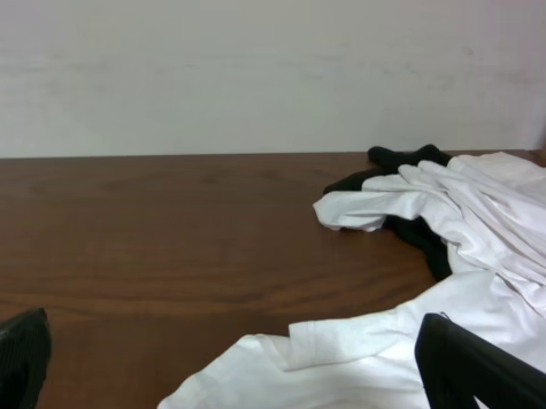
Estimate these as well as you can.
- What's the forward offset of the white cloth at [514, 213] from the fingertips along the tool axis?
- 264 millimetres more.
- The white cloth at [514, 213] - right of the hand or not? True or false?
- true
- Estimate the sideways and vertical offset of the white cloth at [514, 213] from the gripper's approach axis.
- Move 280 millimetres to the right and 90 millimetres down.
